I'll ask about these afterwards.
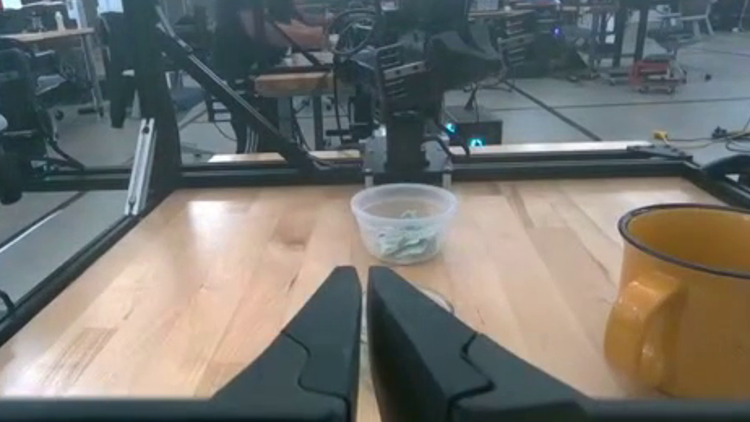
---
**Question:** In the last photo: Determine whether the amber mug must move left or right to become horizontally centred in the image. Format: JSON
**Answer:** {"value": "left"}

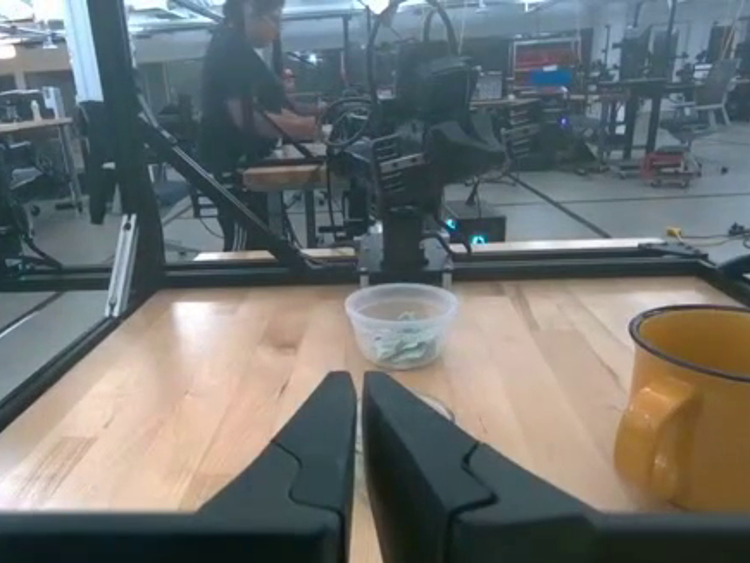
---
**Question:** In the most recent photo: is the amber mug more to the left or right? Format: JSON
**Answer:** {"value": "right"}

